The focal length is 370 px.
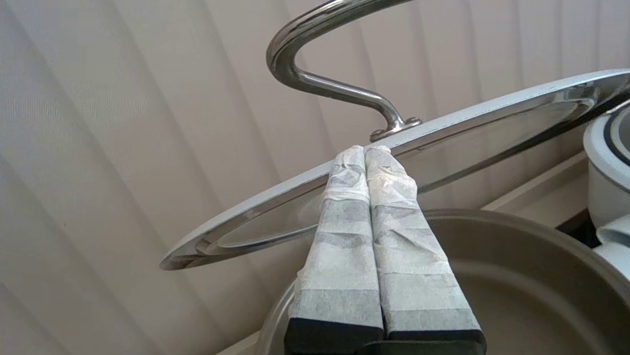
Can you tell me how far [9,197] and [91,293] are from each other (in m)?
0.131

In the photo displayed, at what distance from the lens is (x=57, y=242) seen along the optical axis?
0.367 meters

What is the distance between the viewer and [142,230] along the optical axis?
0.394 m

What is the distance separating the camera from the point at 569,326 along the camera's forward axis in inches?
12.82

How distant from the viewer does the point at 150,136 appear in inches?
14.04

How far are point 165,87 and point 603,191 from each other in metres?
0.471

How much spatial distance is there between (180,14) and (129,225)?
0.212m

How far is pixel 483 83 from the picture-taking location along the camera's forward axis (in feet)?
1.535

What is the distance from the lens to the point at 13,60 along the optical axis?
0.297 metres

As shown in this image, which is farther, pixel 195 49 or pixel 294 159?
pixel 294 159

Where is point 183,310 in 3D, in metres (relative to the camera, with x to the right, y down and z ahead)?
(-0.162, 0.165, 0.461)

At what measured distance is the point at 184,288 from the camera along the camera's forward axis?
44.9 cm

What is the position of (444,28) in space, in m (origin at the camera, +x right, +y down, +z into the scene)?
(0.149, -0.172, 0.417)

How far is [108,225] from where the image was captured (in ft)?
1.237

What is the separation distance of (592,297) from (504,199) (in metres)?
0.249

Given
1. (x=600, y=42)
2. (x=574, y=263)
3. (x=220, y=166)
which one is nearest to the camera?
(x=574, y=263)

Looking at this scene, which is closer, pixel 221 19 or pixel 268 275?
pixel 221 19

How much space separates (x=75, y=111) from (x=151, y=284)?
0.684 ft

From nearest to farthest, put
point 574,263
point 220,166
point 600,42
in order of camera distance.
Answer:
point 574,263 < point 220,166 < point 600,42

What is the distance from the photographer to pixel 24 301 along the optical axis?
380 millimetres

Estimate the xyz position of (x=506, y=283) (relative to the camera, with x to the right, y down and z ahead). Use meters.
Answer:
(0.203, 0.113, 0.378)

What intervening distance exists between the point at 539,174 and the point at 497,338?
304mm
